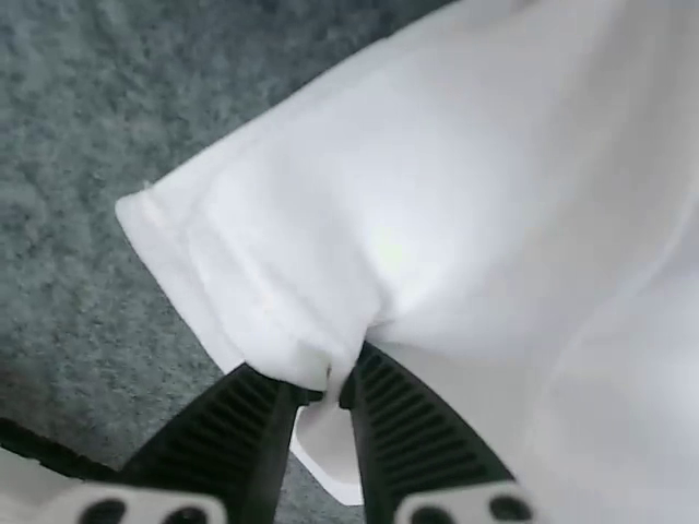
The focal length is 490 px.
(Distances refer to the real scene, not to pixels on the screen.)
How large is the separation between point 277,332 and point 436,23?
0.237ft

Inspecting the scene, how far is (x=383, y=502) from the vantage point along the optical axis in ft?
0.26

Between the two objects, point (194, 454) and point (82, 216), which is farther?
point (82, 216)

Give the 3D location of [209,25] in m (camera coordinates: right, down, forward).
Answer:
(-0.027, -0.043, 0.089)

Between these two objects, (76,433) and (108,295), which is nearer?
(108,295)

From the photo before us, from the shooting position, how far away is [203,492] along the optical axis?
0.08 meters

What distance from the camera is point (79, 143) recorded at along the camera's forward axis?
0.10m

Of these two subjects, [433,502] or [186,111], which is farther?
[186,111]

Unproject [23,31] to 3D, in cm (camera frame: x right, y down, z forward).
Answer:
(-6.4, -4.4, 9.3)

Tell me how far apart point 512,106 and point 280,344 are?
0.07m

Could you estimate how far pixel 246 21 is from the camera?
8.8 centimetres

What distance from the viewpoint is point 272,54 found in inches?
3.55

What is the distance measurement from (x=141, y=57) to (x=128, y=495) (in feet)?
0.25

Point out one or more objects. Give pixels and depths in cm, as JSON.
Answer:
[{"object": "white shirt", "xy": [459, 218], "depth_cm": 10.0}]

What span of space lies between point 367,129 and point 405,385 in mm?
55

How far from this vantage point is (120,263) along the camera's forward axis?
0.12 metres

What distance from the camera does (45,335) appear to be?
0.14m

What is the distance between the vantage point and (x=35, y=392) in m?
0.15
